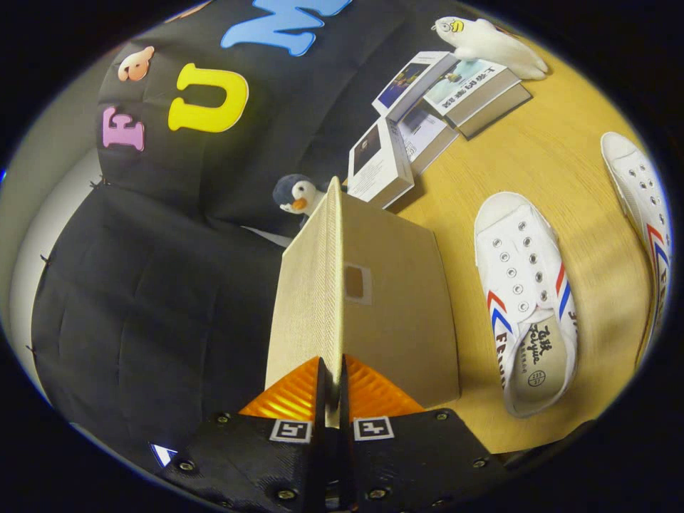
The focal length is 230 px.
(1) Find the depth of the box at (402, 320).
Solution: 8.0 in
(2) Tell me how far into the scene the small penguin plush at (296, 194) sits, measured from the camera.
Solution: 20.3 in
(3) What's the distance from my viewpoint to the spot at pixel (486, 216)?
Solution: 8.1 in
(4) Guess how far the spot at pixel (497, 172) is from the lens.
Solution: 9.8 in
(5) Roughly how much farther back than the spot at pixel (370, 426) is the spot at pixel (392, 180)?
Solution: 11.4 in
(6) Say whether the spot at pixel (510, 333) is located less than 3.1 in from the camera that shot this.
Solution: nope
